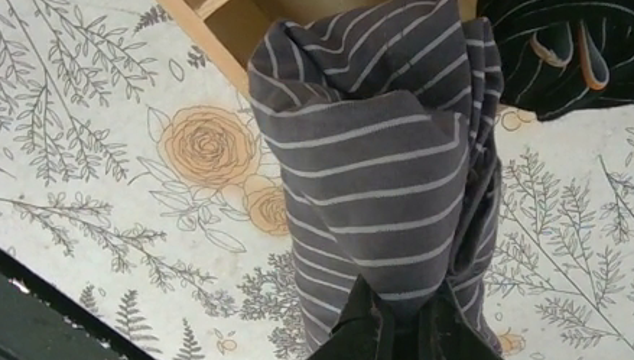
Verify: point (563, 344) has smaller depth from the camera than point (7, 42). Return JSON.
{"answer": false}
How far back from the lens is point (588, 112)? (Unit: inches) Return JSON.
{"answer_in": 9.8}
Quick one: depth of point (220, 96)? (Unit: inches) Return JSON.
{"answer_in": 10.3}
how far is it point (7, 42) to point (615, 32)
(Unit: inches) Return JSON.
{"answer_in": 8.6}
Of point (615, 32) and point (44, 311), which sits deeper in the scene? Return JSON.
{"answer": "point (44, 311)"}
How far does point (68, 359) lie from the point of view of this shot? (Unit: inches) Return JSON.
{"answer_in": 13.6}
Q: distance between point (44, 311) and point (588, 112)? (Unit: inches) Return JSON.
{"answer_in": 10.9}
